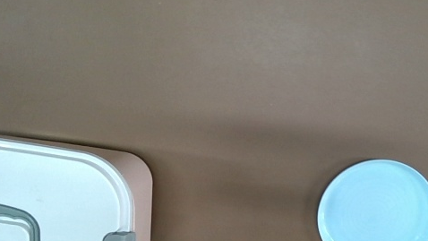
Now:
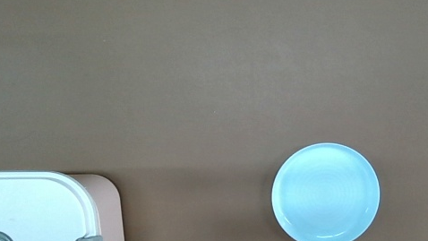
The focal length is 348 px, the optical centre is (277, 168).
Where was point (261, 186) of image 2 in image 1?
[309, 194]
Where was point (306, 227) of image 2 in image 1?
out of view
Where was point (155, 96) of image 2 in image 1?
[208, 76]
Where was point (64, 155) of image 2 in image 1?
[98, 125]
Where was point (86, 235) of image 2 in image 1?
[119, 229]
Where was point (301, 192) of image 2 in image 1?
[350, 207]
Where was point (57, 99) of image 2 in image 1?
[98, 63]
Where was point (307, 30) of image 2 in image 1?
[393, 29]
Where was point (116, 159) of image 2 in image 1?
[154, 139]
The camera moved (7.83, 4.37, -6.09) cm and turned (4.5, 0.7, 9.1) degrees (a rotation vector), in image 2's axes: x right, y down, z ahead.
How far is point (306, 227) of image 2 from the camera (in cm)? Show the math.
Same point in image 1: out of view, so can't triangulate
Depth by eye ≈ 60.9 cm
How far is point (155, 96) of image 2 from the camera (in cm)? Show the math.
Same point in image 1: (208, 76)
Lens distortion: small
Corrected for the turn = (208, 76) rotated by (-4.5, -0.7, -9.1) degrees = (193, 117)
Disparity in x = 193 − 155 = 38 px
Pixels from centre = 193 − 277 = -84 px
Depth = (focal length × move right − pixels from centre × move ahead) / disparity = (348 × 7.83 − (-84) × (-6.09)) / 38 = (2724.84 − 511.56) / 38 = 2213.28 / 38 = 58.2 cm
